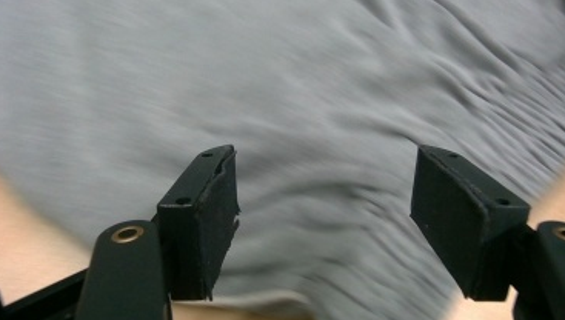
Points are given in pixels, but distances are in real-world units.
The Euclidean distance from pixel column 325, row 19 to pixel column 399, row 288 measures 6.3 inches.
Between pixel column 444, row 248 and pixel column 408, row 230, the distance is 2.6 inches.
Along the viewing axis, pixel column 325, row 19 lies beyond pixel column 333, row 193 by 2.2 inches.
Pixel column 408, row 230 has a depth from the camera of 5.7 inches.
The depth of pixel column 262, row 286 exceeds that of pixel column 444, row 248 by 2.1 inches.
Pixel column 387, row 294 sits 5.3 inches from the camera.
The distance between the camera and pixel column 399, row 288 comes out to 5.4 inches.
